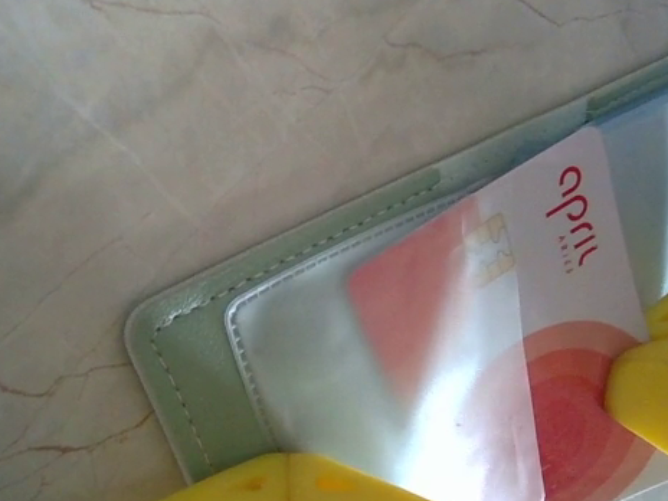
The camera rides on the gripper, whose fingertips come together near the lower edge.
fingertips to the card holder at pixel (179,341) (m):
0.033
